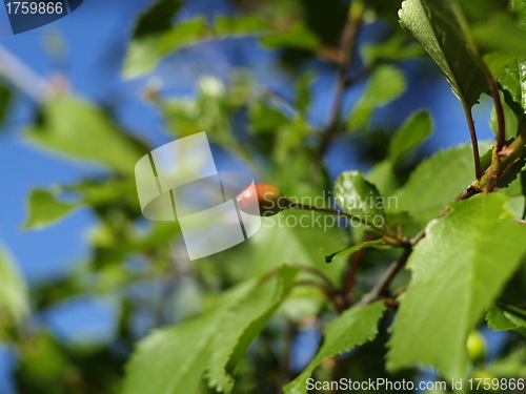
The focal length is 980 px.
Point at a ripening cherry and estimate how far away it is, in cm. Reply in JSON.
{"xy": [261, 200], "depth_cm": 17.4}
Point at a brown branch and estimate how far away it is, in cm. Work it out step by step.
Pixel: (406, 255)
Edge pixels: (362, 304), (470, 185)
Span in pixels = sqrt((470 - 362)^2 + (304 - 185)^2) = 161 px
Real span ≈ 3.4 cm
Distance = focal length * real span / span in pixels = 980 * 3.4 / 161 = 20.7 cm
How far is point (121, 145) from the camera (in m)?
0.383
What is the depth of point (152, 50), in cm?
28.8
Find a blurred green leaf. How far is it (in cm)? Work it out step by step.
Pixel: (184, 38)
Edge pixels: (125, 59), (263, 19)
Span in pixels = sqrt((263 - 125)^2 + (59 - 19)^2) = 144 px
Real span ≈ 4.3 cm
Distance = focal length * real span / span in pixels = 980 * 4.3 / 144 = 29.3 cm
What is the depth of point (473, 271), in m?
0.152
